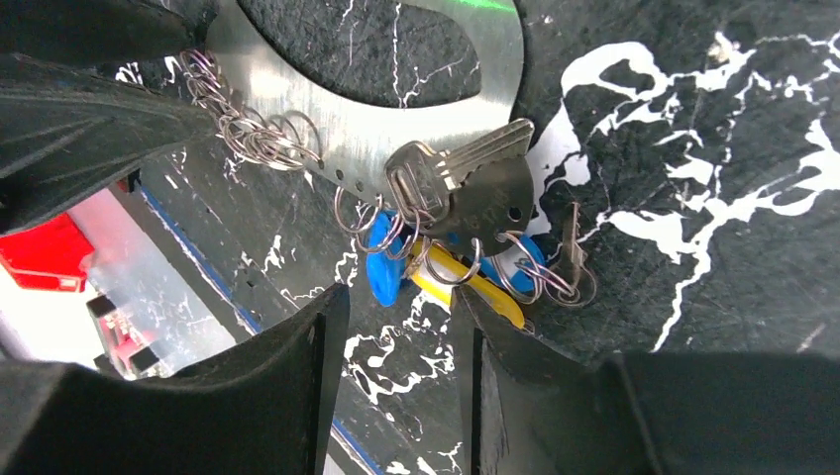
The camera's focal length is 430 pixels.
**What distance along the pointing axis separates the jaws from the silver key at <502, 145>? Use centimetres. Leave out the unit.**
1.2

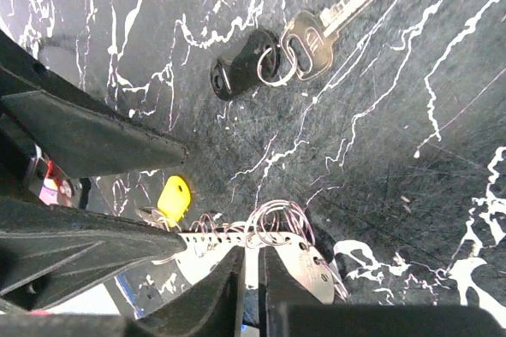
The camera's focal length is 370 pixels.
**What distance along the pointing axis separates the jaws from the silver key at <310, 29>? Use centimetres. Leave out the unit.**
6.2

